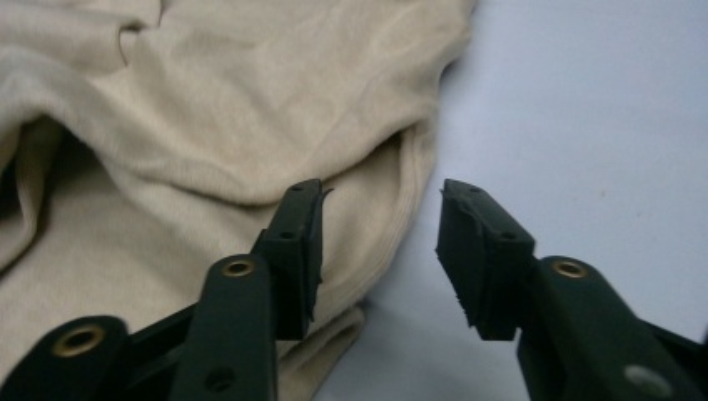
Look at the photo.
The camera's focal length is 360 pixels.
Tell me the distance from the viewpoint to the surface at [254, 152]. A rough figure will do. 7 in
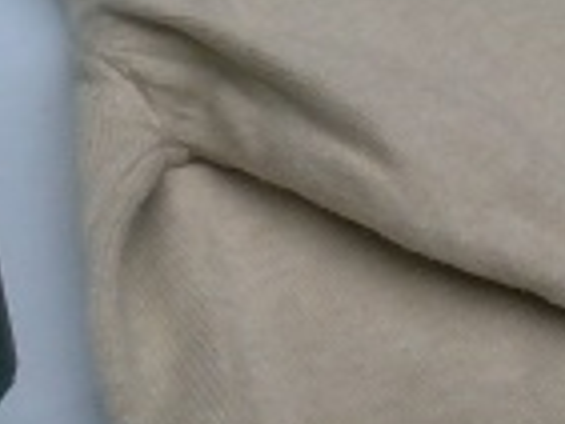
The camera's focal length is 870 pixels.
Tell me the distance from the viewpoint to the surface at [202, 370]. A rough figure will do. 6 in
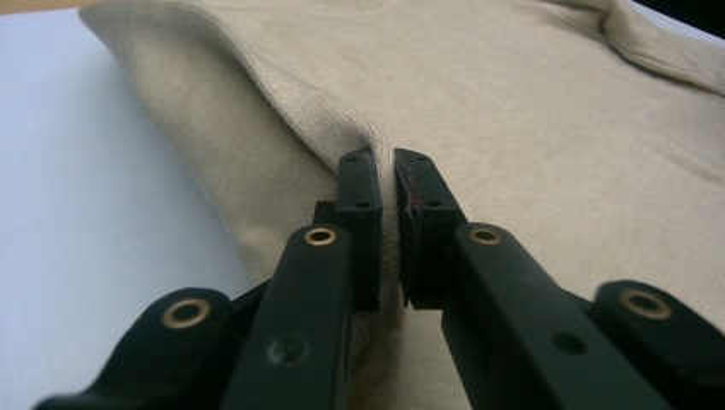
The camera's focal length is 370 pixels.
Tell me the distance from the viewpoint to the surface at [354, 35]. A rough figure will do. 14 in
